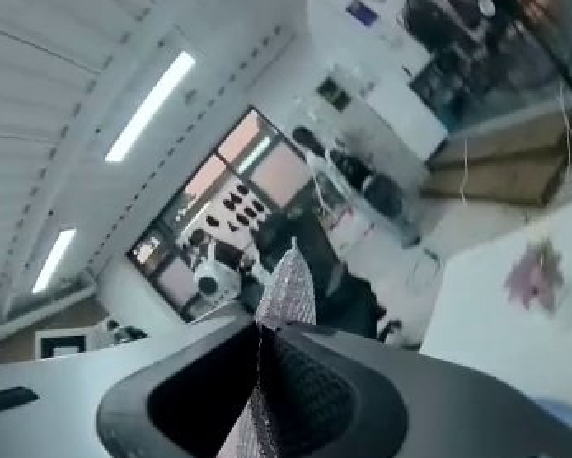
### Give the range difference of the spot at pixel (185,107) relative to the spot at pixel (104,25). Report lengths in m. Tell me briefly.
The spot at pixel (185,107) is 1.60 m farther back.

